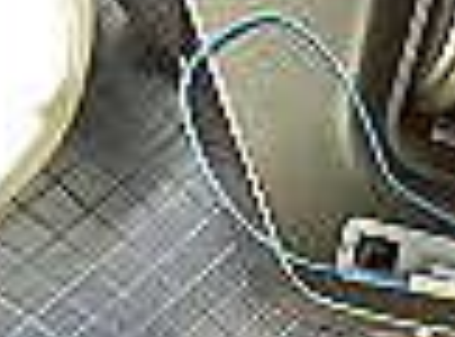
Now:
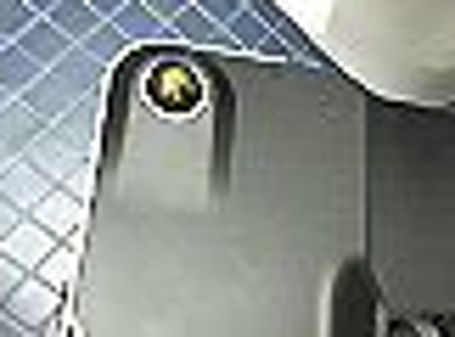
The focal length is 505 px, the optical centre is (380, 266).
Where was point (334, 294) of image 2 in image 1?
out of view
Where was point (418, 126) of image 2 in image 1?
out of view
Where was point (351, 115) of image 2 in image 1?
out of view
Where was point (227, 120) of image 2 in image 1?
out of view
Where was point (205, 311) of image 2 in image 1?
out of view
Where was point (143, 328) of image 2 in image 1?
out of view
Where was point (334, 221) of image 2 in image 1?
out of view
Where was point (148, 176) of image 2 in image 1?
out of view
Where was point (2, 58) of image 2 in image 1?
out of view
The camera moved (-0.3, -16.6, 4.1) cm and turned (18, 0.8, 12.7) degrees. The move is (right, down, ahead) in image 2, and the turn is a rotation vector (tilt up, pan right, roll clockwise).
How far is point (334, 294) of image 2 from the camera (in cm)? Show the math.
In image 1: out of view, so can't triangulate
Depth ≈ 43.0 cm
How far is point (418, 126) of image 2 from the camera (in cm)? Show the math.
In image 1: out of view, so can't triangulate
Depth ≈ 56.2 cm
